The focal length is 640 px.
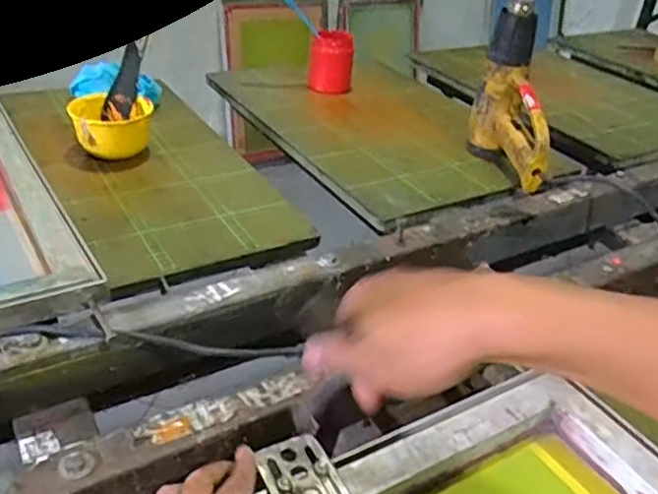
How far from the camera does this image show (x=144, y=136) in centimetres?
89.2

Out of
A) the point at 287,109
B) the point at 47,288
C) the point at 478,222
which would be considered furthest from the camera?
the point at 287,109

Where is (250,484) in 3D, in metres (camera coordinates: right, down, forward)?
(-0.053, 0.161, 0.431)

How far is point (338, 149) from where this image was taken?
1019 millimetres

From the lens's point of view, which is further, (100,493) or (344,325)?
(100,493)

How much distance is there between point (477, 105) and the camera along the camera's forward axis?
0.98 meters

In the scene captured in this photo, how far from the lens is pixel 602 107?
4.361 feet

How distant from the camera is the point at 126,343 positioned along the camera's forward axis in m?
0.55

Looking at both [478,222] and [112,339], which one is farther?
[478,222]

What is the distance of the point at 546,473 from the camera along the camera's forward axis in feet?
1.67

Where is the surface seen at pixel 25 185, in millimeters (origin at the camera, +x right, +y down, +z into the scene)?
(-346, -70, 726)

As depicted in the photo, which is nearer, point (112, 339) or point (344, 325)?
point (344, 325)

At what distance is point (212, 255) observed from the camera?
0.73 metres

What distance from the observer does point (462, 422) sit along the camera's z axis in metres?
0.52

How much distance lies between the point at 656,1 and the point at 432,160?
1.91 meters

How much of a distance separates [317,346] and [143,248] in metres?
0.39

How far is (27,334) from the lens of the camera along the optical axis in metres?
0.53

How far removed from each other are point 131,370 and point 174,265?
149 millimetres

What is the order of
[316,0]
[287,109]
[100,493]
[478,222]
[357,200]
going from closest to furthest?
[100,493], [478,222], [357,200], [287,109], [316,0]

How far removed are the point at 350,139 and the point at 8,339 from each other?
26.01 inches

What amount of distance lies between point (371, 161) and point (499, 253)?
262mm

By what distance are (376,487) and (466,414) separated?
106 mm

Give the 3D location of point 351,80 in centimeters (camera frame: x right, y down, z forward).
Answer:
(4.4, -32.2, 123.2)
